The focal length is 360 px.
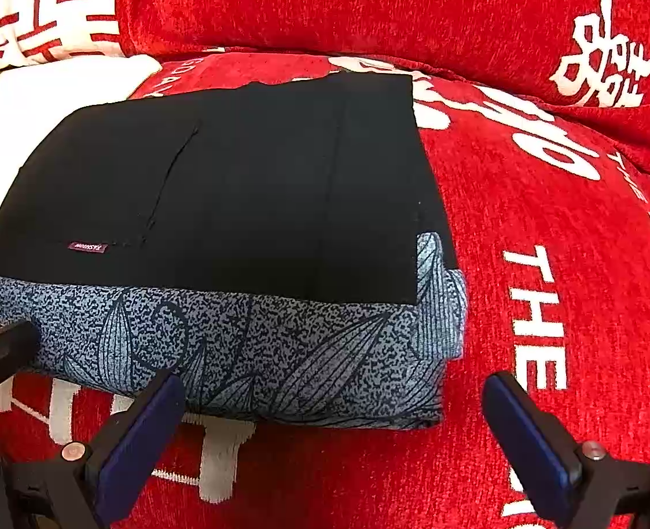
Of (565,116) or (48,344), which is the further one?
(565,116)

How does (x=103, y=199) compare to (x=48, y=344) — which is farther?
(x=103, y=199)

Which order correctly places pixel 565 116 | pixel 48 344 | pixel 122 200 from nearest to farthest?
pixel 48 344 → pixel 122 200 → pixel 565 116

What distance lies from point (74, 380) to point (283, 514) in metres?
0.117

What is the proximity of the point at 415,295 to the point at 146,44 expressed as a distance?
531mm

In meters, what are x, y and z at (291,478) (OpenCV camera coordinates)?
(-0.017, 0.105, 0.153)

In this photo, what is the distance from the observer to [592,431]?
0.531 ft

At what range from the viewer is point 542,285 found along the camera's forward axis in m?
0.214

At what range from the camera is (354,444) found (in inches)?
6.38

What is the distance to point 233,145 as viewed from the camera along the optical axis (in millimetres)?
174

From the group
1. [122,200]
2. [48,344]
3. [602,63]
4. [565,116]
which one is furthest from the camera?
[565,116]

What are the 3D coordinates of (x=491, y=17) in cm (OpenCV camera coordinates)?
(20.1, -30.5, 32.4)

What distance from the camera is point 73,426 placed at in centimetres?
15.7

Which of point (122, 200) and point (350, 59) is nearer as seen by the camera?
point (122, 200)

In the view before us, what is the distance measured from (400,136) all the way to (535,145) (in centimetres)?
25.5

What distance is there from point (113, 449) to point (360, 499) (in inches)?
5.03

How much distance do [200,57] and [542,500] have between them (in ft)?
1.852

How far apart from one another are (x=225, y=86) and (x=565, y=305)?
0.385 m

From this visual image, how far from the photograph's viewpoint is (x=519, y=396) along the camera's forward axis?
3.35 inches

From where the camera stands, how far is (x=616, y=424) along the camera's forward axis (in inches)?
6.37

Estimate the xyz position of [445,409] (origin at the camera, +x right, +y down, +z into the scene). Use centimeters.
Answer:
(6.4, 7.7, 17.0)

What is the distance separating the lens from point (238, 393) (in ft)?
0.400

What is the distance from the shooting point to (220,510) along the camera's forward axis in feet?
0.468
